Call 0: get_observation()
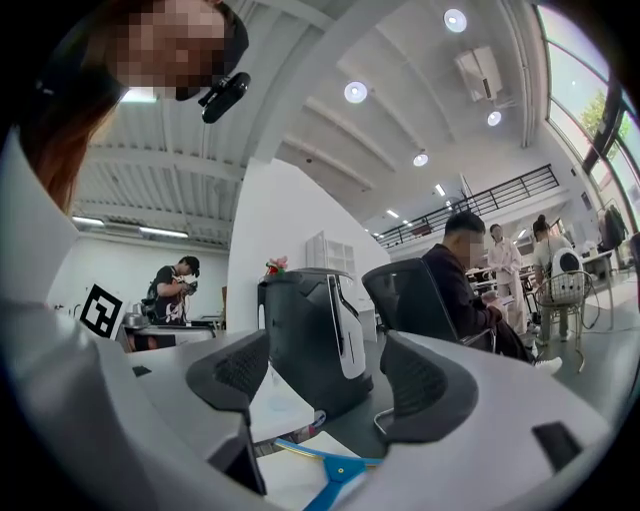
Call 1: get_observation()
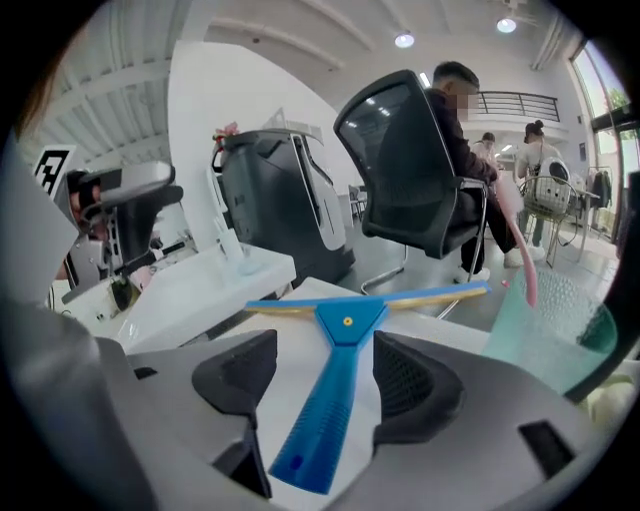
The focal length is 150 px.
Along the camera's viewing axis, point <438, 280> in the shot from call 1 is 0.91 metres out.
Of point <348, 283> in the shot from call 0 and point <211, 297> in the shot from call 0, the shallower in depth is point <348, 283> in the shot from call 0.
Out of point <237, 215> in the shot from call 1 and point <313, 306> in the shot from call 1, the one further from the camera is point <237, 215> in the shot from call 1.
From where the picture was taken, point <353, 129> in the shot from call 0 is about 4.04 metres away.
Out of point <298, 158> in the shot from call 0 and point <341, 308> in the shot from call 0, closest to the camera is point <341, 308> in the shot from call 0.
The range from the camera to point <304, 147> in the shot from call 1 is 0.78 metres.
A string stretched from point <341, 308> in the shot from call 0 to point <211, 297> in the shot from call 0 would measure 4.21 metres.
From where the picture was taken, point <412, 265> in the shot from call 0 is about 0.49 metres away.
